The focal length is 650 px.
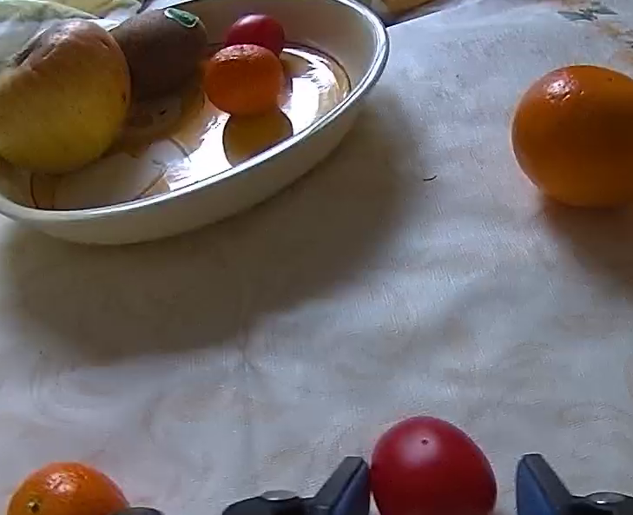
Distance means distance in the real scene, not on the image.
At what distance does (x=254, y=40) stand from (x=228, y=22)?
50mm

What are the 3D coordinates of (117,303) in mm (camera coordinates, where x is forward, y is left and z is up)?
(231, 74, -15)

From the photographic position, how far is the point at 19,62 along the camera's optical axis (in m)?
0.269

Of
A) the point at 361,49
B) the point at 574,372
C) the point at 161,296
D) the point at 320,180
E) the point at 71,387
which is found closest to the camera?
the point at 574,372

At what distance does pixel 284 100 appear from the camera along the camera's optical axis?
299 mm

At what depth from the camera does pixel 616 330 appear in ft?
0.602

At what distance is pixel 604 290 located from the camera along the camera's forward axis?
0.196 meters

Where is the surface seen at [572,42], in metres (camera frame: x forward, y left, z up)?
(0.317, -0.133, 0.120)

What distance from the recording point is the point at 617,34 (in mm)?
320

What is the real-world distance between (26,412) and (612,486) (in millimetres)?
186

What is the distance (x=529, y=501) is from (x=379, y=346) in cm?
8.8

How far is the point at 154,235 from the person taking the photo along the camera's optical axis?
0.233 m

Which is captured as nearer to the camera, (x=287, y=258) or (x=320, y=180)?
(x=287, y=258)

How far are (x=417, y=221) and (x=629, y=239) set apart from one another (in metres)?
0.077

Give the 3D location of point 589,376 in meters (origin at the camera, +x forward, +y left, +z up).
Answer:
(0.174, -0.079, -0.034)

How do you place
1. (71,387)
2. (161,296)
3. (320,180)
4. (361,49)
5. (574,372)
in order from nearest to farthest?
(574,372) → (71,387) → (161,296) → (320,180) → (361,49)

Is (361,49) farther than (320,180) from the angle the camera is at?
Yes

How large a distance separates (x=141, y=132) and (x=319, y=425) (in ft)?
0.617

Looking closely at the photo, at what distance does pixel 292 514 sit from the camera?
0.103m

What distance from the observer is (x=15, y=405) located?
207mm

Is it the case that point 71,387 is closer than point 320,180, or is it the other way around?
point 71,387

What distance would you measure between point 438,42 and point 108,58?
17.2cm

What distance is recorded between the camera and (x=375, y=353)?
0.638 ft
